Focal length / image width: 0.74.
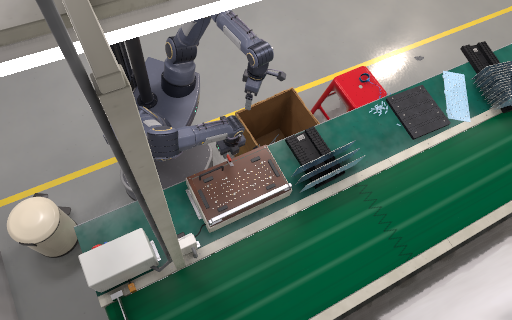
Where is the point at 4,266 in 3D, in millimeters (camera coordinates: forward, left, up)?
(2185, 1431, -606)

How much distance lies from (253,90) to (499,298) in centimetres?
93.4

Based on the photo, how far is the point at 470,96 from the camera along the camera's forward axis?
2.12 metres

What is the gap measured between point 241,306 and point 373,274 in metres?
0.58

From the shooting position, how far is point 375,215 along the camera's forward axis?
1766 mm

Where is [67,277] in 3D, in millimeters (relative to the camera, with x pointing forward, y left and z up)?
(2197, 1078, -672)

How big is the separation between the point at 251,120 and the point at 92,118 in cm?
112.8

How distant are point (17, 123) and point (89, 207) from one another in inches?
31.52

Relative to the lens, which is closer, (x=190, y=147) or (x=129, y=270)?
(x=190, y=147)

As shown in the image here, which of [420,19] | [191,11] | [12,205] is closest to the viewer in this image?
[191,11]

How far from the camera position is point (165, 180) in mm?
2245

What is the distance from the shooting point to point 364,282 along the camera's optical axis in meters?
1.63

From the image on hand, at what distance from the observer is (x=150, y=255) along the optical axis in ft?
4.62

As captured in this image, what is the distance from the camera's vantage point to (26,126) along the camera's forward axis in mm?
2566

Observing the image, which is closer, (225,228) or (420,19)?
(225,228)

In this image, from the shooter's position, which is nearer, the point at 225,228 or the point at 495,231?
the point at 225,228

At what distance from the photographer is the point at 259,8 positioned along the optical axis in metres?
3.26

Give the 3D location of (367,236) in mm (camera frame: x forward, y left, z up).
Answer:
(1719, -499, -342)

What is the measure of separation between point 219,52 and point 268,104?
92.3 cm

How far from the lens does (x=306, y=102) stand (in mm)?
2897

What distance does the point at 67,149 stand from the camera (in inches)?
99.54

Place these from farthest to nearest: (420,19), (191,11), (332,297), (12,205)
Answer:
(420,19) → (12,205) → (332,297) → (191,11)

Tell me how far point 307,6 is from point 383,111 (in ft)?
5.63
